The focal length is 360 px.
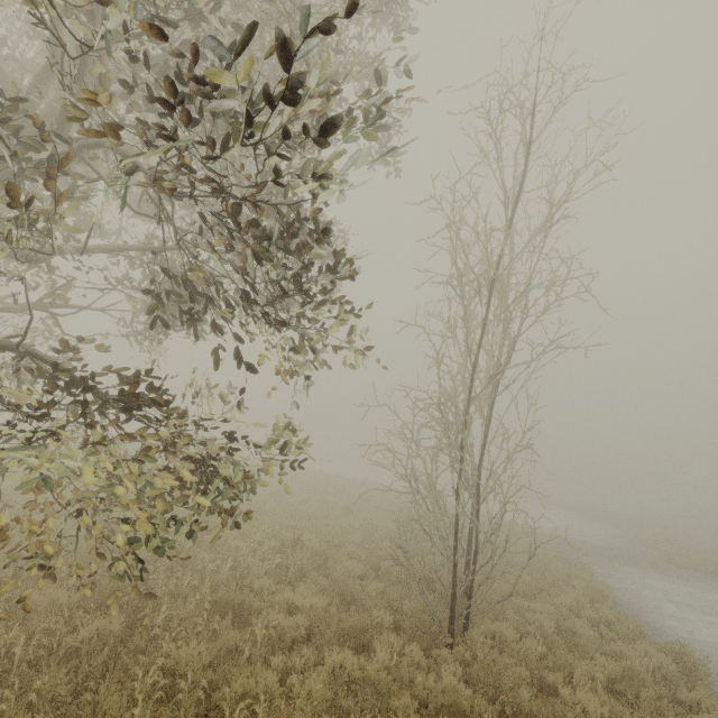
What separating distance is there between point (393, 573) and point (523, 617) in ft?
11.0

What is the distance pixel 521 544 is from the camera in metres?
17.3

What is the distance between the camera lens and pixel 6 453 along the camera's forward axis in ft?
11.7

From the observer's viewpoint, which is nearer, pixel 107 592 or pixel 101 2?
pixel 101 2

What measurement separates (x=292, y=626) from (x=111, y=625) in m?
2.88

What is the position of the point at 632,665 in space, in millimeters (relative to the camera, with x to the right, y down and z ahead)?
(5009, 5626, 6582)

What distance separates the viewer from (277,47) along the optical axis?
5.37ft

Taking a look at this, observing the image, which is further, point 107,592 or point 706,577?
point 706,577

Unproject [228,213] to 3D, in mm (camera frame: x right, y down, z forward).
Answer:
(-1153, -1281, 3166)

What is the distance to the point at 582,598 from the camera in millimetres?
10352

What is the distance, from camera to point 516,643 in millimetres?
7582

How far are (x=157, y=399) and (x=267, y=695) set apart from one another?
3.67 meters

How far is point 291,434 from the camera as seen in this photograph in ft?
17.3

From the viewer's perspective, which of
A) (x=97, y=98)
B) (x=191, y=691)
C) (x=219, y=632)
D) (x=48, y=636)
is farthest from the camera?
(x=219, y=632)

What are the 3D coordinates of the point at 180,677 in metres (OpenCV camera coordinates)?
(-2.43, 4.31, 4.87)

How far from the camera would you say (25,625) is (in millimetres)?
5715

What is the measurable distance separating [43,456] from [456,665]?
268 inches

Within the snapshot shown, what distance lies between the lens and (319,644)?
592cm

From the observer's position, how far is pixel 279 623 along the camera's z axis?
20.5ft

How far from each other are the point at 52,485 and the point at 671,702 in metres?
10.6

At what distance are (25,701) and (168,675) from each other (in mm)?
1445

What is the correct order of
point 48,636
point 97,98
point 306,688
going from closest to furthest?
point 97,98 → point 306,688 → point 48,636

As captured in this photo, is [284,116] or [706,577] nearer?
[284,116]
